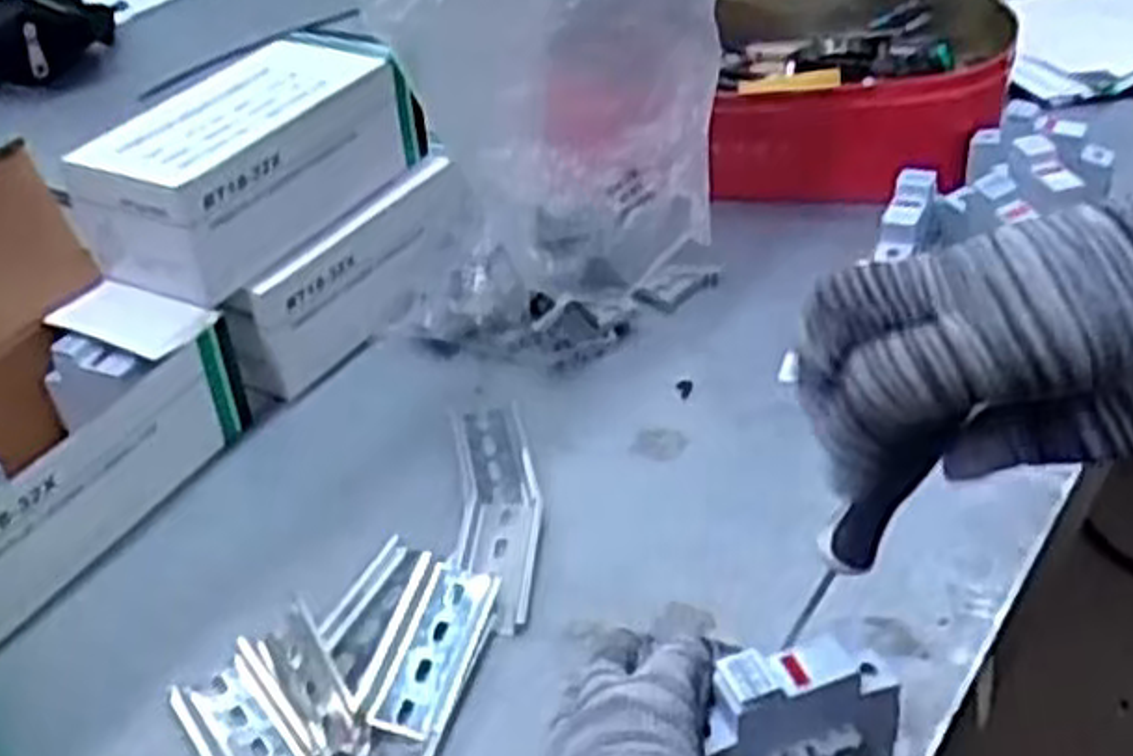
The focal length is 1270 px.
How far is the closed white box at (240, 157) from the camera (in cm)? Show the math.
Endpoints: (90, 249), (402, 78)
True size: about 19.2 cm
Size in pixels = sqrt((402 - 90)^2 + (249 - 78)^2) = 356 px
Distance = focal length * true size / size in pixels = 1270 * 19.2 / 356 = 68.5 cm
